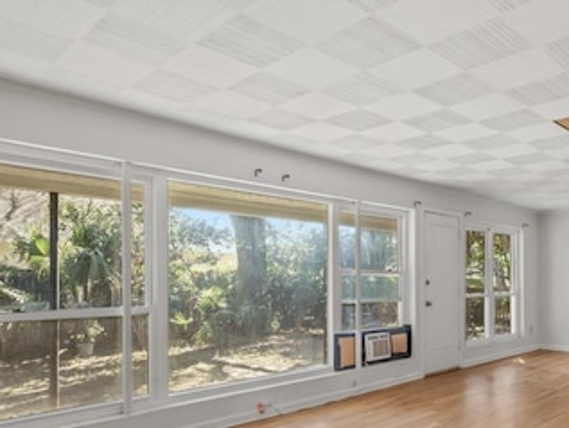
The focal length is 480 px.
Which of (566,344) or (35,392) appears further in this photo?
(566,344)

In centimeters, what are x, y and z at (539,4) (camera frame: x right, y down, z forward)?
(123, -99, 224)

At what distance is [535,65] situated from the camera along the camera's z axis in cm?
282

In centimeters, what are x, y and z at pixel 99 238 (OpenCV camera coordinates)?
(-139, 22, 393)

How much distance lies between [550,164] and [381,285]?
7.87ft

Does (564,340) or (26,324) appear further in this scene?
(564,340)

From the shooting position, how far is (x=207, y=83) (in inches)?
134

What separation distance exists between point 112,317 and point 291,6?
268cm

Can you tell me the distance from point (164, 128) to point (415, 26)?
2.36m

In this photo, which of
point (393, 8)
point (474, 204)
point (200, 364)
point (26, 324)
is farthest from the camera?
point (474, 204)

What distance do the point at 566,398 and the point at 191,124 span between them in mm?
4750

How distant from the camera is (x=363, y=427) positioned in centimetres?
402

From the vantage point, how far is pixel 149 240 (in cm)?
412

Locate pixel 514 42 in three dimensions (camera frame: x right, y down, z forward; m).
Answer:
(1.28, -0.94, 2.58)

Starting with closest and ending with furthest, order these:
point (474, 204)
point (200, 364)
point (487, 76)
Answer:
point (487, 76) < point (200, 364) < point (474, 204)

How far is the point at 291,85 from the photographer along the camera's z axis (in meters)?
3.33

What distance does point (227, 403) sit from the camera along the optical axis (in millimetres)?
4224

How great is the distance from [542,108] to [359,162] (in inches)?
85.9

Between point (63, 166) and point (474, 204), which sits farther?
point (474, 204)

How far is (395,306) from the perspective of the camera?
5.97 m

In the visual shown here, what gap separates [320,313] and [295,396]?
952 mm

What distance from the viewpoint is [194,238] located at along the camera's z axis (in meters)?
4.41

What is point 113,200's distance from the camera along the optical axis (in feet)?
13.2
